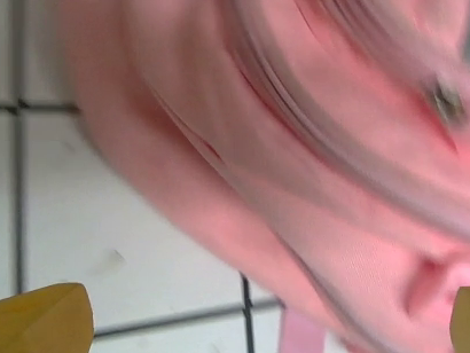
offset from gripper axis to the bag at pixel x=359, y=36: Right by 1.0 in, then up by 1.6 in
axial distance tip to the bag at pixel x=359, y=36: 2.7 in
